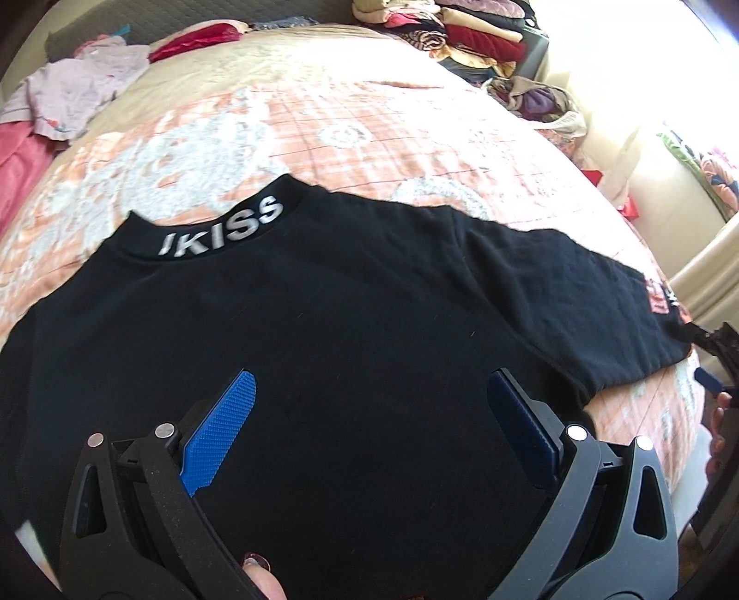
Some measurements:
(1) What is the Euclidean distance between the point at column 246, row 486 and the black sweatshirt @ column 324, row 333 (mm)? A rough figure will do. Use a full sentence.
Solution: The estimated distance from the black sweatshirt @ column 324, row 333 to the point at column 246, row 486 is 92 mm.
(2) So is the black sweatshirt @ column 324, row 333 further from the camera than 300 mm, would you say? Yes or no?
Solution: No.
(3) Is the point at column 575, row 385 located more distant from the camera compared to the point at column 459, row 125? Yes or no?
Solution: No.
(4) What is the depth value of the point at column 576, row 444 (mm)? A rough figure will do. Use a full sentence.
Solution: The camera is separated from the point at column 576, row 444 by 56 mm.
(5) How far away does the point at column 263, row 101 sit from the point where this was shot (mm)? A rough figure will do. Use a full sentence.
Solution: The point at column 263, row 101 appears at a camera distance of 328 mm.
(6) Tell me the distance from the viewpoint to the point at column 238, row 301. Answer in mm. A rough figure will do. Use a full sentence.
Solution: The camera sees the point at column 238, row 301 at a depth of 152 mm.
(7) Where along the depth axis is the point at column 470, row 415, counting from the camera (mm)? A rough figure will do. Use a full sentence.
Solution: The camera is separated from the point at column 470, row 415 by 137 mm.
